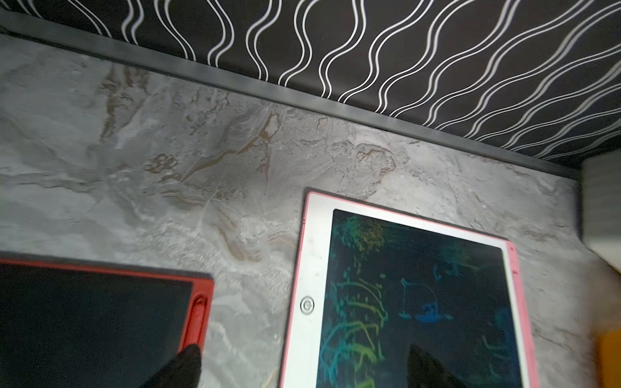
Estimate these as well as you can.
How far does the camera sit from pixel [355, 213]? Roughly is fine.
=> 23 cm
I'm wondering how far pixel [67, 46] is from pixel [110, 262]. Roughly is fine.
=> 21 cm
How far away does pixel [146, 264] sit from the point where this was shot? Roughly is fine.
=> 18 cm
I need to know if pixel [154, 23] is closer than 40 cm to the camera. Answer yes or no.
=> yes
Looking at this photo, is pixel [424, 111] or pixel [165, 235] farther from where the picture was taken?
=> pixel [424, 111]
Is pixel [110, 262] set back farther from the camera than pixel [67, 46]? Answer yes or no.
=> no
What's the distance between pixel [165, 235] and pixel [424, 111]? Roughly is fine.
=> 35 cm
